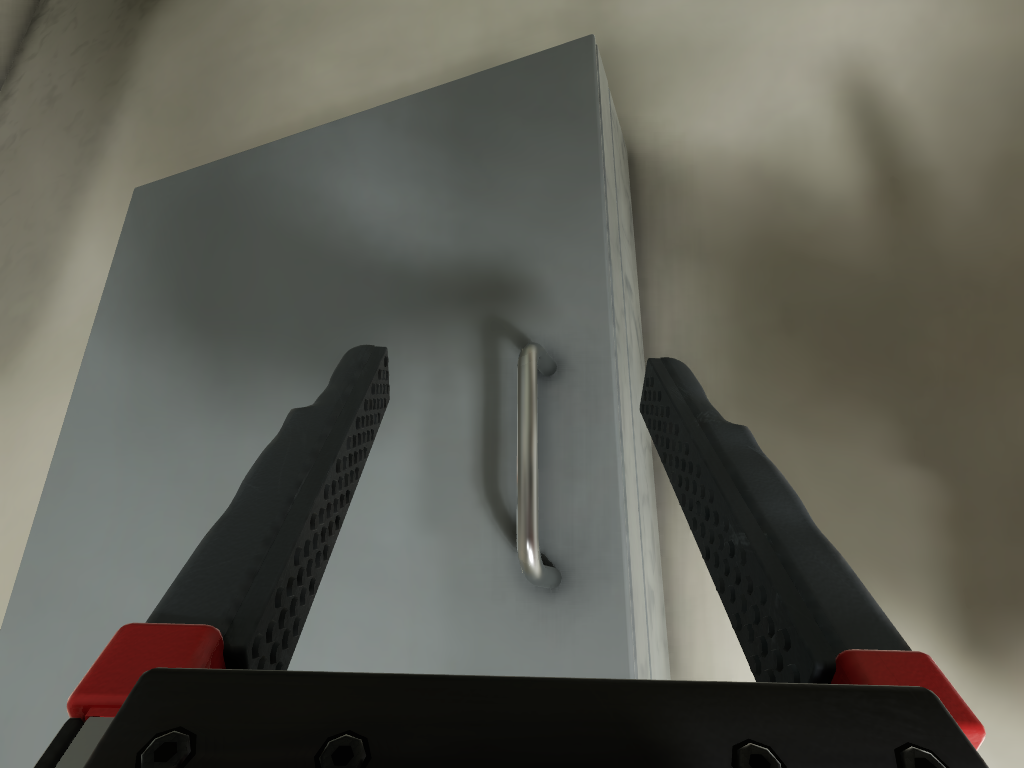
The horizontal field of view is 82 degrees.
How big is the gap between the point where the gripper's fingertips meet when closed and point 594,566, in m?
0.099

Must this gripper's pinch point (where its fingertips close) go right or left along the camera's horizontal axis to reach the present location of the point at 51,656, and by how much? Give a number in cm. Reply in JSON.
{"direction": "left", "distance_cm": 24.6}

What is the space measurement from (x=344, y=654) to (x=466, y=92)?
30.9cm

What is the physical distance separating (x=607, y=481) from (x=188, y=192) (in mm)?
371

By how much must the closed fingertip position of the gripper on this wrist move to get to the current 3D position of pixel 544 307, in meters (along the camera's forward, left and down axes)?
(0.110, -0.014, -0.034)

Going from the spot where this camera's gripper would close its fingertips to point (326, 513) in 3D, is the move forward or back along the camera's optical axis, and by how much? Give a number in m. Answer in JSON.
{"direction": "back", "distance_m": 0.063}

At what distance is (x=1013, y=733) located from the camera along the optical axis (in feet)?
0.786

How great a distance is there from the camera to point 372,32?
1.894ft

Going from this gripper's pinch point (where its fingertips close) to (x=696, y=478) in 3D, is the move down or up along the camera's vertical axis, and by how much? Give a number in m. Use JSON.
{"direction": "down", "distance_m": 0.021}

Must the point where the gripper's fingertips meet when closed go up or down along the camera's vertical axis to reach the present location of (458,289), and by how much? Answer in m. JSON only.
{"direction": "up", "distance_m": 0.047}

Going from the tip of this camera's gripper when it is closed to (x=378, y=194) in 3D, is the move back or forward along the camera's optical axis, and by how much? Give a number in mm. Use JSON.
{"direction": "forward", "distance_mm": 180}

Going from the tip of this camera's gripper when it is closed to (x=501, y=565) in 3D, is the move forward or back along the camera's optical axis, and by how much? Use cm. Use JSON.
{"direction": "forward", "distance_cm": 7.4}

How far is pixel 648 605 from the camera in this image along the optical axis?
0.256 m

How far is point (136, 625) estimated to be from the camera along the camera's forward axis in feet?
0.236

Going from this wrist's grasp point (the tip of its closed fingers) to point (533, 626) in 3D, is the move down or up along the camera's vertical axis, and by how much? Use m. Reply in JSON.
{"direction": "down", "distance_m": 0.095}

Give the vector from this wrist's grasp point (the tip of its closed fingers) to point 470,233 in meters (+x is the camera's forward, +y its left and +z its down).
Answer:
(0.144, 0.023, -0.078)

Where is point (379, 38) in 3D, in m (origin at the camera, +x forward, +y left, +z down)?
(0.569, 0.127, -0.332)

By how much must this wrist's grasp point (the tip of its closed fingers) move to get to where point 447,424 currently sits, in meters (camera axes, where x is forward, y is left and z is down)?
(0.107, 0.031, 0.020)

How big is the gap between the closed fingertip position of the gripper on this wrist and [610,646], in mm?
114

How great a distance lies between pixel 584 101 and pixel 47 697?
41.9 cm
